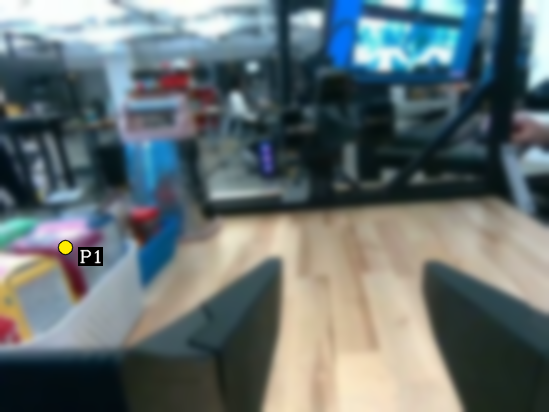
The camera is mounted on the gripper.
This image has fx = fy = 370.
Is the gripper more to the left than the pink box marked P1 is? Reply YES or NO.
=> NO
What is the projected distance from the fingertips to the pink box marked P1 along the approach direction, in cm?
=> approx. 18.7 cm
